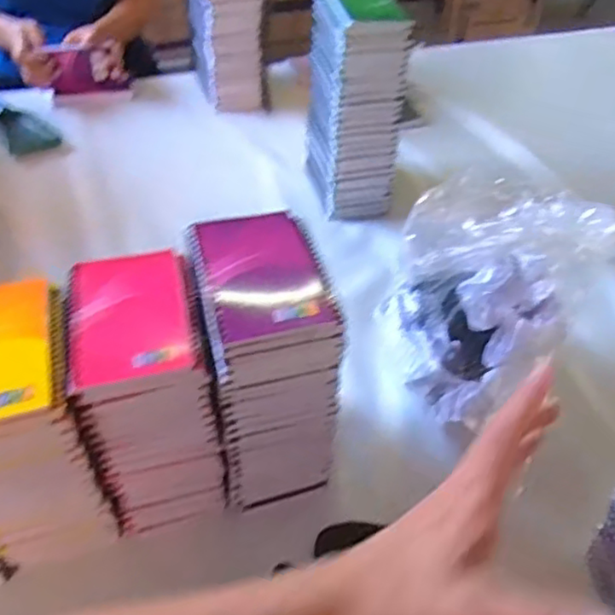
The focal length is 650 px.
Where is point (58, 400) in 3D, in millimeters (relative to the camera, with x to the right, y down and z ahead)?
(-163, 61, 441)

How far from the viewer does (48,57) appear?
3.355 ft

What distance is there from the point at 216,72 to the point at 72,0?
363 millimetres

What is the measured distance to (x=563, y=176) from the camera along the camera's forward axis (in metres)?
1.28

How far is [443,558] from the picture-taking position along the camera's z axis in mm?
273

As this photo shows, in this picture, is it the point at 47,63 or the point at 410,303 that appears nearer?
the point at 410,303

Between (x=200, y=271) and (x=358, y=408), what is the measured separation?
293 mm

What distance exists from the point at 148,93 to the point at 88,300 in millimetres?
724

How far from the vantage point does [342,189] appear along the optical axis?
34.24 inches

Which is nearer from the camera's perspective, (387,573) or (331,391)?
(387,573)

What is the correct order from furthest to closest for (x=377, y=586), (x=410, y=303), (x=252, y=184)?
(x=252, y=184), (x=410, y=303), (x=377, y=586)

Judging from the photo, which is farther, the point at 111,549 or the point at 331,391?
the point at 111,549

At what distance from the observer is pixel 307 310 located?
456 millimetres

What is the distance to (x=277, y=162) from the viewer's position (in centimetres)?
97.6

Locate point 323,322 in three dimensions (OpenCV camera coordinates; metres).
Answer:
(0.012, 0.011, 0.460)

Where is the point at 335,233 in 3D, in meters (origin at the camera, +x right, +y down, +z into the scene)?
(0.039, -0.102, 0.886)

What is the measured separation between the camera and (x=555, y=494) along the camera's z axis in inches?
24.28

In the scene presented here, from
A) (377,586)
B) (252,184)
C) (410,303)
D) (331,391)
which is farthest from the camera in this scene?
(252,184)

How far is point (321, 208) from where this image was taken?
90.8 cm

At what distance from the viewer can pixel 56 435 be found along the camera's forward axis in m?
0.45

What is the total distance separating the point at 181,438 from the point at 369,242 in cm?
44.9

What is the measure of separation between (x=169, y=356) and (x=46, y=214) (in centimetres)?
51.5

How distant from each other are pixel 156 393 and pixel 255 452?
113mm
